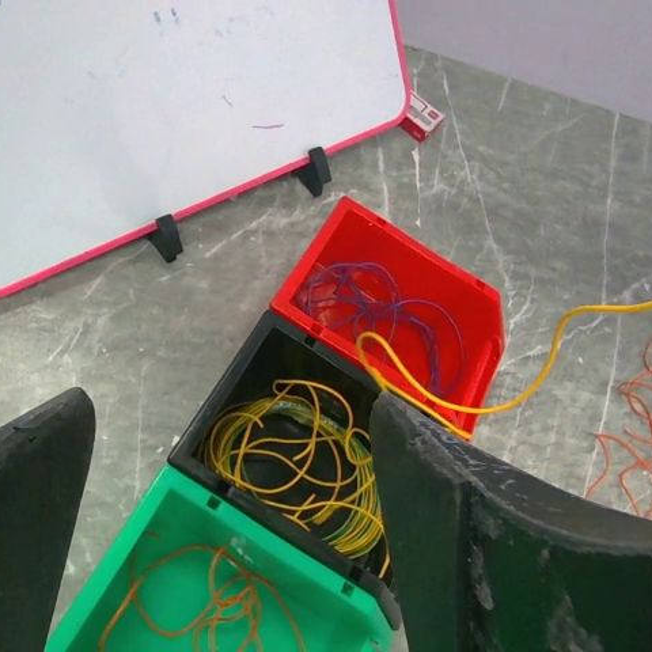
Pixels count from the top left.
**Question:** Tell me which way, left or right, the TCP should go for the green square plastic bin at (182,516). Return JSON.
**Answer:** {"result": "left"}

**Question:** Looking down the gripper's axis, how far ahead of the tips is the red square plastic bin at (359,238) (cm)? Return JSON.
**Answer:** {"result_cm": 26.2}

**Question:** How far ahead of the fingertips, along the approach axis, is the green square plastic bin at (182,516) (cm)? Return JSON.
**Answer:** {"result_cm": 5.5}

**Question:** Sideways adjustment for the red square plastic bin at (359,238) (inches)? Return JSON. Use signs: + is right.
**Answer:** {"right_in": 3.3}

